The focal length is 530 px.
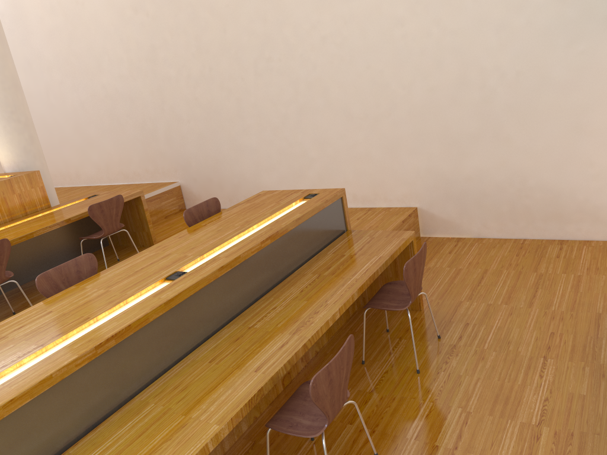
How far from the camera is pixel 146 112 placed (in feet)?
21.8

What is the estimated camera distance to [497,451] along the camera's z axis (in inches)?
95.7

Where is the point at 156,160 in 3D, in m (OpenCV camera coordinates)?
(-1.92, -0.88, 6.87)

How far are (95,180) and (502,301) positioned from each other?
19.8 feet

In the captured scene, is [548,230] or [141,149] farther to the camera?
[141,149]

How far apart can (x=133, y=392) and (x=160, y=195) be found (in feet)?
14.7

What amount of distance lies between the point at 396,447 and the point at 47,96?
7132mm

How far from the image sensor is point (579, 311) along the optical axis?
3.44m

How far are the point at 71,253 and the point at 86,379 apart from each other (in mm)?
3706

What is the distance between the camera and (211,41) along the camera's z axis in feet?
19.0

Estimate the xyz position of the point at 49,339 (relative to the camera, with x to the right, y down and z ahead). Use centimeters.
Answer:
(-109, 48, 225)

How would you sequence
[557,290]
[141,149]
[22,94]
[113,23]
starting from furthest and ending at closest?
[141,149]
[113,23]
[22,94]
[557,290]

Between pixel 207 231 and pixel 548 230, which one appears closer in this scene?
pixel 207 231

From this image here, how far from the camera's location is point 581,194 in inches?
174

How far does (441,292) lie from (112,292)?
97.0 inches

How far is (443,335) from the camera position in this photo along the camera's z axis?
3.46m

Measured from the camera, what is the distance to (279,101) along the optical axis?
5.60 meters

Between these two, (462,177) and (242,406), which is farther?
(462,177)

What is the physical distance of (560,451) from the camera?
2362 mm

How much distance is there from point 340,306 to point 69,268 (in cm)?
157

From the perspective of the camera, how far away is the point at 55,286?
292 cm

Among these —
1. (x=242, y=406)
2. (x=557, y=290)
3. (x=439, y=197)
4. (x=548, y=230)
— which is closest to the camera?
(x=242, y=406)

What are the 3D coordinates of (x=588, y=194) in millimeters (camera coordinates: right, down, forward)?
(2371, -279, 4375)
